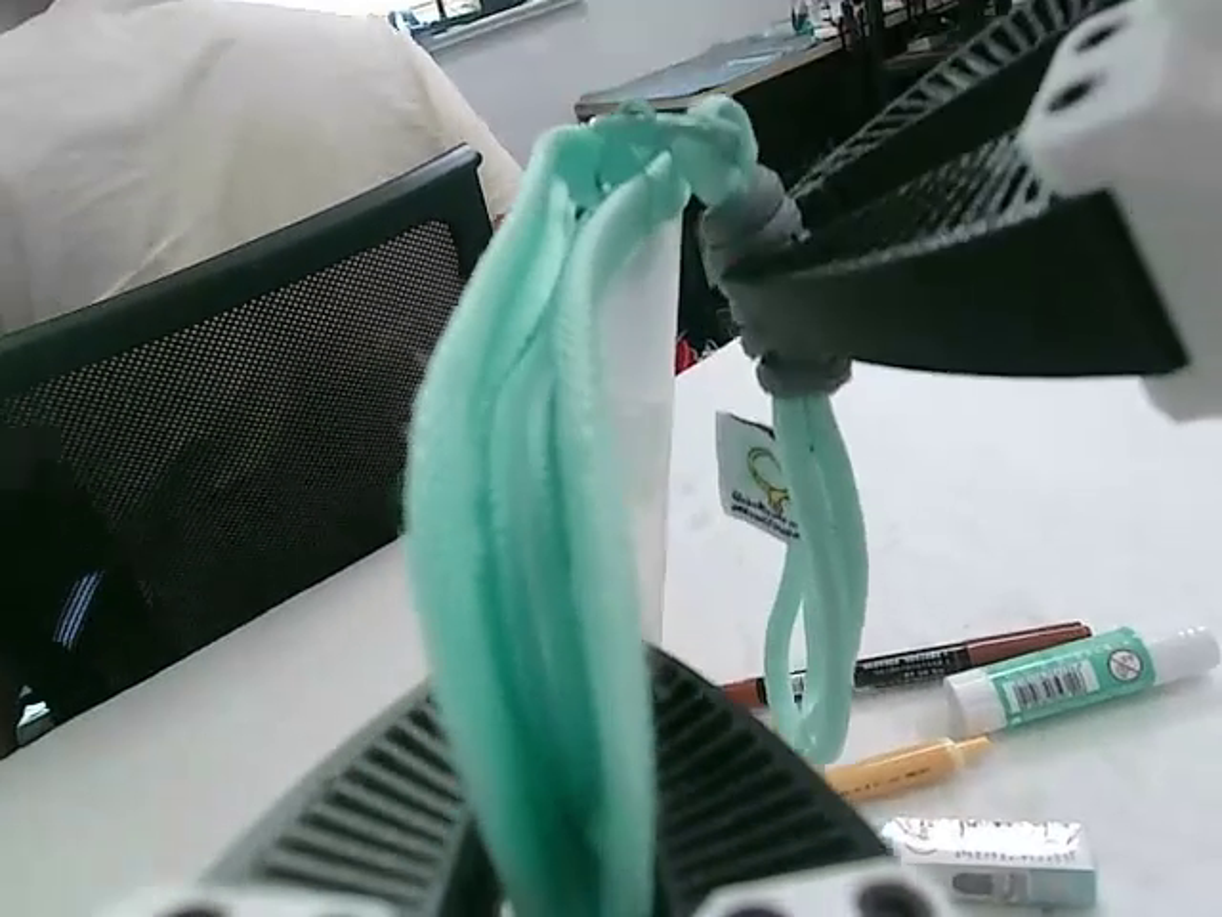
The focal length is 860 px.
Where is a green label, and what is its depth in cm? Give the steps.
Position in the image: (1074, 677)
Opposite edges: (999, 696), (1148, 654)
Size in pixels = sqrt((1148 - 999)**2 + (696 - 654)**2) = 155 px
True size ~ 4.7 cm
Distance = focal length * true size / size in pixels = 860 * 4.7 / 155 = 26.1 cm
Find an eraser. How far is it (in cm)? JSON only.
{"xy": [993, 853], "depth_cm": 23.3}
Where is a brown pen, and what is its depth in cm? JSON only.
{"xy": [917, 665], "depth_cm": 30.2}
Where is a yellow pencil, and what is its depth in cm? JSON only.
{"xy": [911, 770], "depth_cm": 26.8}
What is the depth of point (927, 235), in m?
0.10
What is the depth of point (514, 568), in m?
0.09
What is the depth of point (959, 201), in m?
0.10
